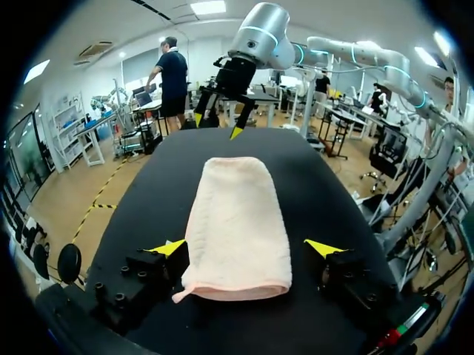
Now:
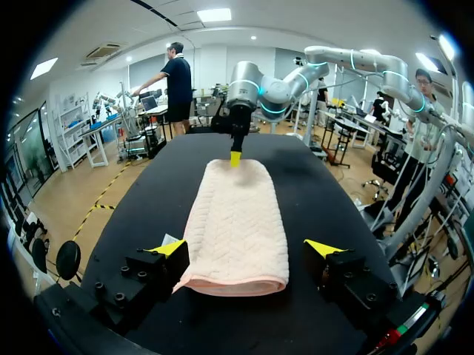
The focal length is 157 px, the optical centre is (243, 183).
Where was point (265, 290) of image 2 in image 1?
[269, 293]
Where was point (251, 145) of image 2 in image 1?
[249, 140]
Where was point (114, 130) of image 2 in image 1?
[109, 127]
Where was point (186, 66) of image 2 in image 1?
[180, 60]
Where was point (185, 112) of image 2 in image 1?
[180, 106]
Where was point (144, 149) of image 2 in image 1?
[139, 144]
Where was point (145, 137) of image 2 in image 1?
[140, 132]
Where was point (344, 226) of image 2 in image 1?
[344, 225]
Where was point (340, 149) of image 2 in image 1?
[337, 140]
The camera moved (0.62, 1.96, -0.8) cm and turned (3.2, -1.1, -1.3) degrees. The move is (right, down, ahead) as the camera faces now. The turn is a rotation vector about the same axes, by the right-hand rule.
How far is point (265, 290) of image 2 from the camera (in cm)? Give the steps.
Same point in image 1: (269, 293)
Lens distortion: too large to triangulate
Depth ≈ 19.4 cm
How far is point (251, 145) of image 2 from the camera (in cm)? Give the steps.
Same point in image 1: (249, 140)
Lens distortion: small
With the camera's turn undone = (249, 140) rotated by (-3.2, 1.1, 1.3) degrees = (253, 149)
Disparity in y = 149 - 145 = 4 px, too small to triangulate
Depth ≈ 66.6 cm
